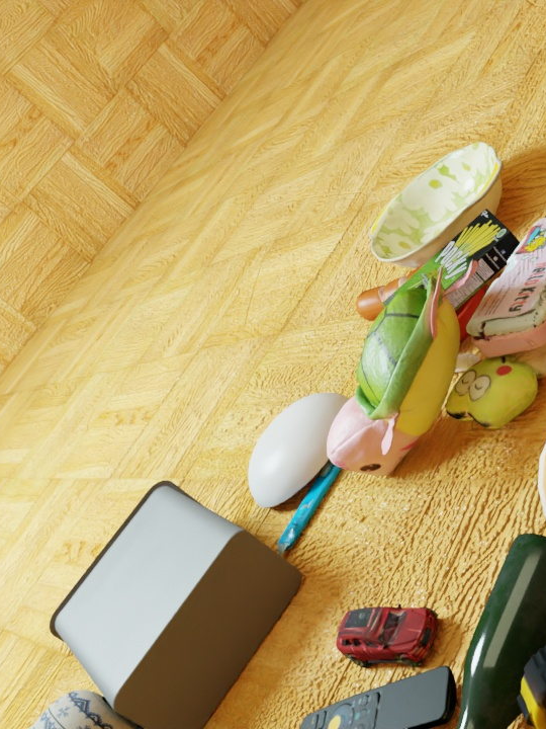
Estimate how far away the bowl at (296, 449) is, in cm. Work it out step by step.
Edge pixels: (343, 396), (256, 504)
Real size ≈ 14.9 cm
Apparent size = √((343 − 256)² + (504 − 396)²) = 139 px
Focal length ≈ 930 px
Distance from the camera = focal length × real size / apparent size = 930 × 14.9 / 139 = 99.7 cm
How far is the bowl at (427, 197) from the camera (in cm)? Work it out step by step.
Edge pixels: (372, 253), (501, 162)
Real size ≈ 18.9 cm
Apparent size = √((501 − 372)² + (253 − 162)²) = 158 px
Distance from the camera = focal length × real size / apparent size = 930 × 18.9 / 158 = 111.2 cm
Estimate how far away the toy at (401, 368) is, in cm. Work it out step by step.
Edge pixels: (438, 262), (353, 471)
Real size ≈ 20.1 cm
Apparent size = √((438 − 353)² + (471 − 262)²) = 226 px
Distance from the camera = focal length × real size / apparent size = 930 × 20.1 / 226 = 82.7 cm
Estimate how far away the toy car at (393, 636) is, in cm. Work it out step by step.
Edge pixels: (336, 637), (435, 636)
Real size ≈ 7.5 cm
Apparent size = √((435 − 336)² + (637 − 636)²) = 99 px
Distance from the camera = focal length × real size / apparent size = 930 × 7.5 / 99 = 70.5 cm
